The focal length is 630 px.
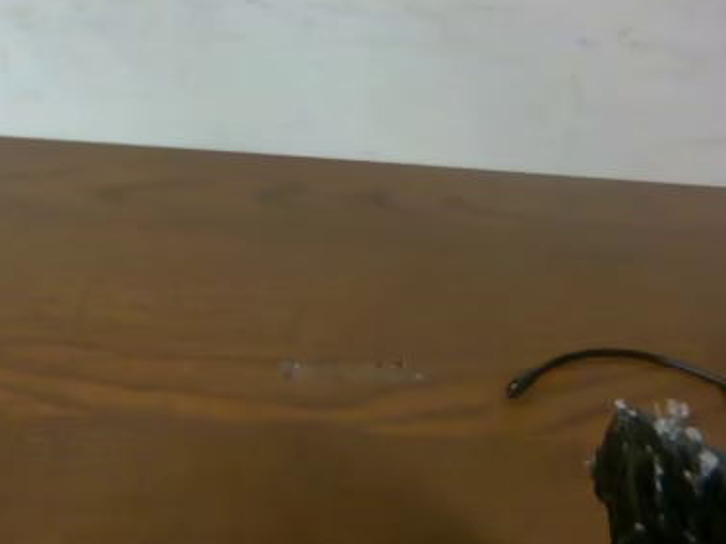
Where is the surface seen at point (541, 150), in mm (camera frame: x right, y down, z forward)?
(172, -121, 645)

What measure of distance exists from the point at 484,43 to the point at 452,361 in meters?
0.327

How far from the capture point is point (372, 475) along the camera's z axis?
30.9cm

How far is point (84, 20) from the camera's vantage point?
521 millimetres

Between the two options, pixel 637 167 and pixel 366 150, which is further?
pixel 637 167

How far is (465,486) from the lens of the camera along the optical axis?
0.313 metres

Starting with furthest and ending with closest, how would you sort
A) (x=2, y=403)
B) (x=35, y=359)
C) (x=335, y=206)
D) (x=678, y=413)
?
(x=335, y=206) → (x=678, y=413) → (x=35, y=359) → (x=2, y=403)

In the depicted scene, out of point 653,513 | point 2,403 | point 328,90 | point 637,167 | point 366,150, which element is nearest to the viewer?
point 653,513

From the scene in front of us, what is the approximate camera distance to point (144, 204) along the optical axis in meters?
0.493

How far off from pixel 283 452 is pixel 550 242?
316 millimetres

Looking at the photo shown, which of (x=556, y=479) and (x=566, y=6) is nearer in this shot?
(x=556, y=479)

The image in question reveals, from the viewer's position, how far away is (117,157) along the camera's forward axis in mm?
559

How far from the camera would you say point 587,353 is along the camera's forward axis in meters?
0.415

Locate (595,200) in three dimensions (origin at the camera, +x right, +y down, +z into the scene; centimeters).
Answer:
(21.4, -6.8, 62.1)

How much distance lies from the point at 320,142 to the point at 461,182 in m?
0.141

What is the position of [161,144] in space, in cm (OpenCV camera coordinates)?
(-19.8, -12.6, 59.2)

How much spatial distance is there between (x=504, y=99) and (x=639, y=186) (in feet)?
0.552

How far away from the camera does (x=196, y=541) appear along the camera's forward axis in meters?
0.263

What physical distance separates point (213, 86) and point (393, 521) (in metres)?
0.427

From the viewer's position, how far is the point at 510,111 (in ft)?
2.031

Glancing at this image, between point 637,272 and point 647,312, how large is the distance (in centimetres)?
5.6

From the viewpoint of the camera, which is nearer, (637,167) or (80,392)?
(80,392)

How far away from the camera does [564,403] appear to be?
375mm
